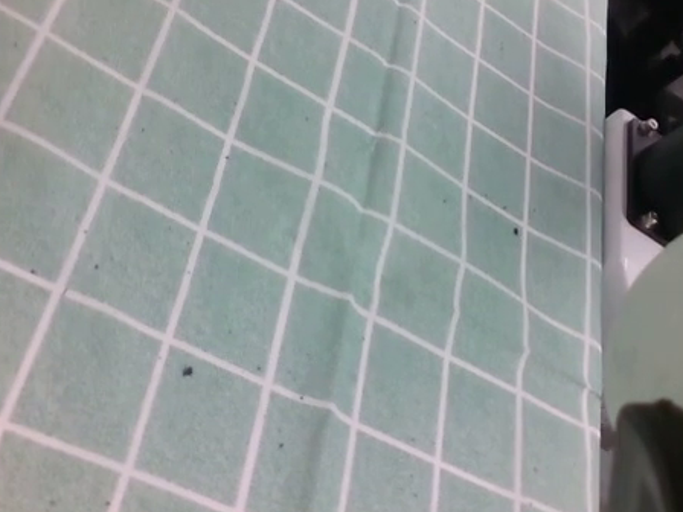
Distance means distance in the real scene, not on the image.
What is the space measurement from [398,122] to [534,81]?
0.390 ft

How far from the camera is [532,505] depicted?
365mm

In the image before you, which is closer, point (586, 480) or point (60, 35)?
point (60, 35)

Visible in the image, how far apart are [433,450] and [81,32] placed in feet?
0.66

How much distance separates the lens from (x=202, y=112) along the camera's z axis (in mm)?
354

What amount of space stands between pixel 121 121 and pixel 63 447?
12.0 cm

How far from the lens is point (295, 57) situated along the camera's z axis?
1.312 feet

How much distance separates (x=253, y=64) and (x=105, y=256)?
120mm

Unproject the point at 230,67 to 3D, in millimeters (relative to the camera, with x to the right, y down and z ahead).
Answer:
(-45, -76, 374)

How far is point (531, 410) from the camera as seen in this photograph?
0.39m

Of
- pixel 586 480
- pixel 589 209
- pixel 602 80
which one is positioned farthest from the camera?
pixel 602 80

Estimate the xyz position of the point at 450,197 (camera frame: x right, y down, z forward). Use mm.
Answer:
(49, -27, 418)

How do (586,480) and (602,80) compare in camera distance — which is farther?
(602,80)

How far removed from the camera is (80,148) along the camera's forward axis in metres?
0.32

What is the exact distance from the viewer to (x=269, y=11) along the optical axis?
1.323 feet

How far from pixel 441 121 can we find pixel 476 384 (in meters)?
0.13

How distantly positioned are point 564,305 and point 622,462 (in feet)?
1.07

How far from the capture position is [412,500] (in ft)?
1.09

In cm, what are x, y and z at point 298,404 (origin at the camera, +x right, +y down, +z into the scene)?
(-1.5, 5.1, 32.1)

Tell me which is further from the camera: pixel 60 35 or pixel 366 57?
pixel 366 57

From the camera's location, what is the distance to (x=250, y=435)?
1.000 ft

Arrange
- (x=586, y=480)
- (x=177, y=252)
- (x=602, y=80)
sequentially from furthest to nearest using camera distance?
1. (x=602, y=80)
2. (x=586, y=480)
3. (x=177, y=252)

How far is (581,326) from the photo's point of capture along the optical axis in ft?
1.42
